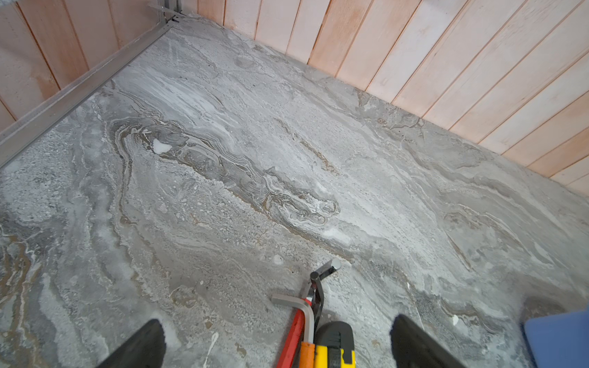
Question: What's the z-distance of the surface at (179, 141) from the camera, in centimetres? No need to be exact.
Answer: 28 cm

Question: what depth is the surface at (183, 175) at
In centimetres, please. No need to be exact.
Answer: 25 cm

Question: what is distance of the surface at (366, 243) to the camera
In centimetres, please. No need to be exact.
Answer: 29 cm

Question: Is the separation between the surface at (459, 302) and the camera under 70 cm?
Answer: yep

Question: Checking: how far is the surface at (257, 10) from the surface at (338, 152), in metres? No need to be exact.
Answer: 0.32 m

